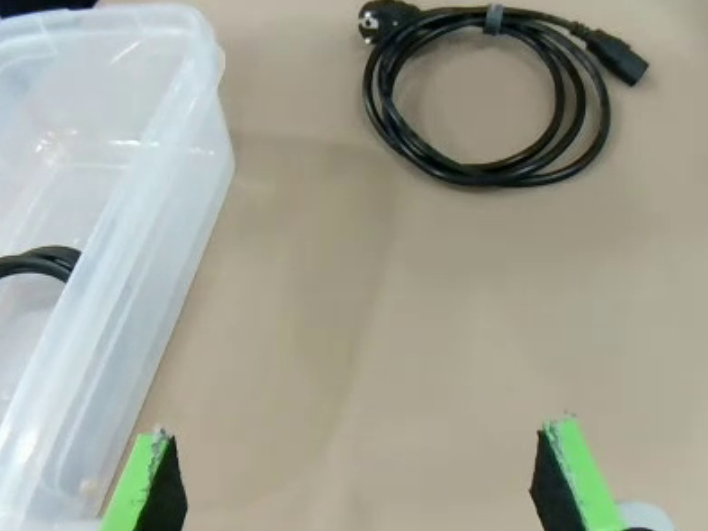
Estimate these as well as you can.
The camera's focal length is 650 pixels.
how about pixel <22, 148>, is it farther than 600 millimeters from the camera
nope
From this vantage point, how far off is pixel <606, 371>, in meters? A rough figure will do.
roughly 0.32 meters
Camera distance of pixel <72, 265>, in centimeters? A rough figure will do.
roughly 37 centimeters
